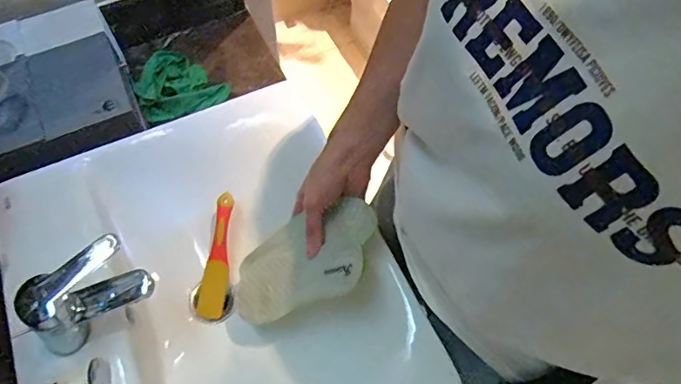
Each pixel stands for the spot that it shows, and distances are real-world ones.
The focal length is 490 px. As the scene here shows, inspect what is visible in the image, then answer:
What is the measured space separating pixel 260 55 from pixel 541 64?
2.509 feet

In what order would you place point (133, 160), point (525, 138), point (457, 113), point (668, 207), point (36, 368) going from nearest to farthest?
1. point (668, 207)
2. point (525, 138)
3. point (457, 113)
4. point (36, 368)
5. point (133, 160)

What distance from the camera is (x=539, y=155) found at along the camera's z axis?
22.1 centimetres

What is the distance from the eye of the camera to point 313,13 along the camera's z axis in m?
1.759

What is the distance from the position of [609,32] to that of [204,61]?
2.537 feet

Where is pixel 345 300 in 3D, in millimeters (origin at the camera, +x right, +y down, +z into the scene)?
(4, 114, 524)

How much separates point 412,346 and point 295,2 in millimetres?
1334

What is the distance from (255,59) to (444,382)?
65.2cm

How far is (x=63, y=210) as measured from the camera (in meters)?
0.636

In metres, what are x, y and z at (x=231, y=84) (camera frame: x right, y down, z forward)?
(-0.196, -0.192, 0.865)

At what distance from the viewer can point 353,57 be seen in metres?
1.751

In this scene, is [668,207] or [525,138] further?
[525,138]

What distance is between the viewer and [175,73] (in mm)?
821

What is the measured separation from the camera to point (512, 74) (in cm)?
23.4

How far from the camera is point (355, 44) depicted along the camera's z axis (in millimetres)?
1758

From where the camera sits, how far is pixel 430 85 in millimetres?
295

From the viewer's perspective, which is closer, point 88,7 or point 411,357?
point 411,357

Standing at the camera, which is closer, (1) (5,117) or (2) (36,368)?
(2) (36,368)

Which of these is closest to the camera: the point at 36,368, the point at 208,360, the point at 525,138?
the point at 525,138

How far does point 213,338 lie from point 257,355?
0.064 m

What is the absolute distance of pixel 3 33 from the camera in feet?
2.311

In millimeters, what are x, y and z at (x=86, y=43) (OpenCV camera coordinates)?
(-389, -228, 727)

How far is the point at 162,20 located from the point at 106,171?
14.40 inches
